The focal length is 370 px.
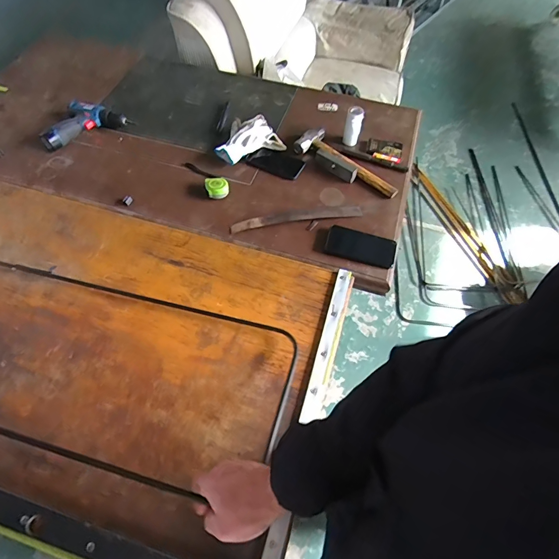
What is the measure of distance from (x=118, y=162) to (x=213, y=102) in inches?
14.26

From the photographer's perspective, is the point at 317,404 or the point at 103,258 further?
the point at 103,258

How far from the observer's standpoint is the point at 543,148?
225.0 centimetres

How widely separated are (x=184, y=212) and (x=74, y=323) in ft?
1.186

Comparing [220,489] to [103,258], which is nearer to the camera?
[220,489]

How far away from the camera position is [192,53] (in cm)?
139.7

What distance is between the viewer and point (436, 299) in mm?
1683

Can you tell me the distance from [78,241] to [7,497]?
533 mm

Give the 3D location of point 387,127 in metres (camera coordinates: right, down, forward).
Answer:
(0.336, -0.471, 1.137)

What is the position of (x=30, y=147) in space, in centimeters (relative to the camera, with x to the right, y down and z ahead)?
(-70.7, -37.6, 104.4)

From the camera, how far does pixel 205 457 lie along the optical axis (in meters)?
0.646

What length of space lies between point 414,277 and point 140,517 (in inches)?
58.60

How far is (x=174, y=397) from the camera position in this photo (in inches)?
27.73

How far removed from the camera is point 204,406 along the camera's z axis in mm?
695

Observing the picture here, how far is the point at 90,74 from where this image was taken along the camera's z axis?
4.324 feet

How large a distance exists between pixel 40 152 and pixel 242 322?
79.4 cm

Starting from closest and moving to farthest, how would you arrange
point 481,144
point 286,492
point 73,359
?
point 286,492 < point 73,359 < point 481,144

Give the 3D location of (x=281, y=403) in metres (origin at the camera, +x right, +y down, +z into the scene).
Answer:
(0.004, 0.236, 0.698)

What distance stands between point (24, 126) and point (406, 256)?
158.8 cm

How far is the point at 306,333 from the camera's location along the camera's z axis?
0.767 m

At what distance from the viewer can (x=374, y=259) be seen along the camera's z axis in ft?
2.866

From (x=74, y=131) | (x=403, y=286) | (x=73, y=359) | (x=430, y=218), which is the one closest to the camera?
(x=73, y=359)
